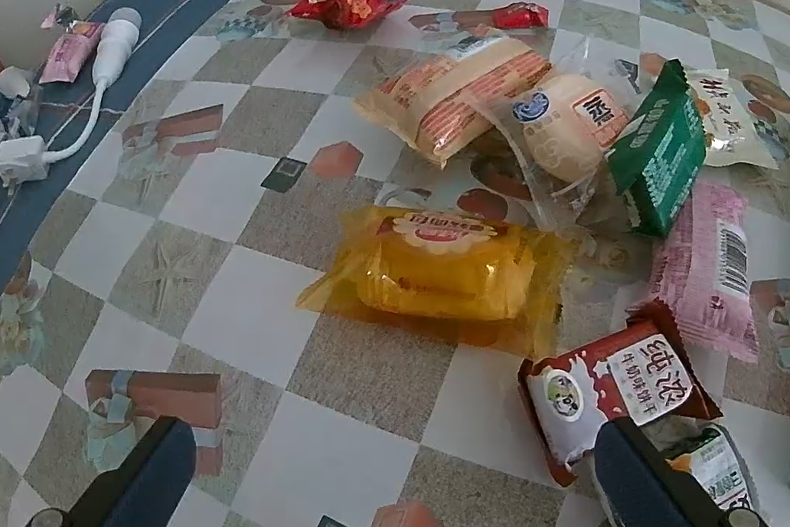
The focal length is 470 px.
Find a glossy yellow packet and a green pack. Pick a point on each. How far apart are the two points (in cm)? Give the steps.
Glossy yellow packet: at (448, 276), depth ≈ 18.4 cm
Green pack: at (656, 162), depth ≈ 17.6 cm
Offset in the image plane ≈ 10.5 cm
Depth offset = 18.4 - 17.6 = 0.8 cm
Straight-line distance = sqrt(offset in the image plane^2 + depth offset^2) = sqrt(10.5^2 + 0.8^2) = 10.5 cm
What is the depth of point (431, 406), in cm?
20.1
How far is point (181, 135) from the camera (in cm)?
30.5
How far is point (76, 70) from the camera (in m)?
0.373
